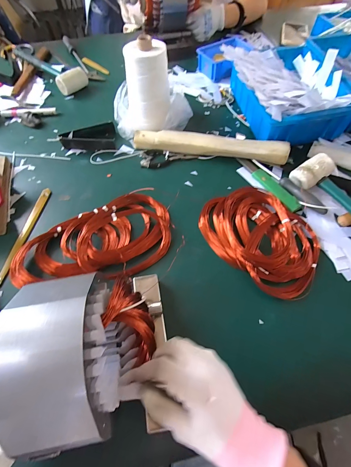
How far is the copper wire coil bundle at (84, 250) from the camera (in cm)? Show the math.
Edges: (12, 284), (169, 215)
Real size parallel to the image plane ≈ 30.5 cm
Apparent size = √((169 - 12)² + (284 - 215)²) = 171 px
Focal length ≈ 240 px
Distance = focal length × real size / apparent size = 240 × 30.5 / 171 = 42.8 cm
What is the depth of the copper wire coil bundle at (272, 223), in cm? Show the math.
Edges: (206, 203), (311, 284)
Real size parallel to the image plane ≈ 23.5 cm
Apparent size = √((311 - 206)² + (284 - 203)²) = 133 px
Distance = focal length × real size / apparent size = 240 × 23.5 / 133 = 42.4 cm
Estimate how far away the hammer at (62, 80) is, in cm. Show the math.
Edges: (15, 47), (72, 94)
Real size parallel to the image plane ≈ 21.9 cm
Apparent size = √((72 - 15)² + (94 - 47)²) = 74 px
Distance = focal length × real size / apparent size = 240 × 21.9 / 74 = 71.0 cm
